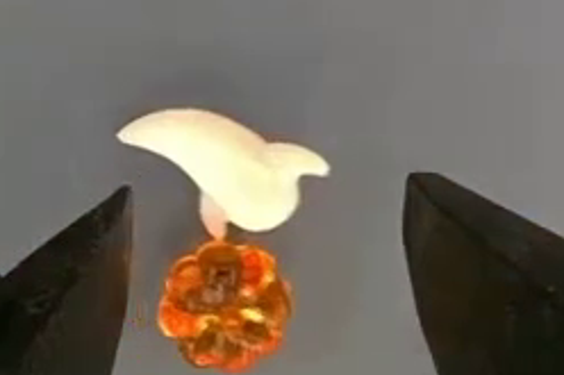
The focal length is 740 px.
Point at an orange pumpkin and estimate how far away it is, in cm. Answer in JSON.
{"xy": [224, 305], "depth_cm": 12.7}
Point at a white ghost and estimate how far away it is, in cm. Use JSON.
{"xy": [226, 164], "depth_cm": 12.2}
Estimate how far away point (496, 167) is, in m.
0.146
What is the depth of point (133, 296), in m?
0.137
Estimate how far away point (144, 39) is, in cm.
13.1
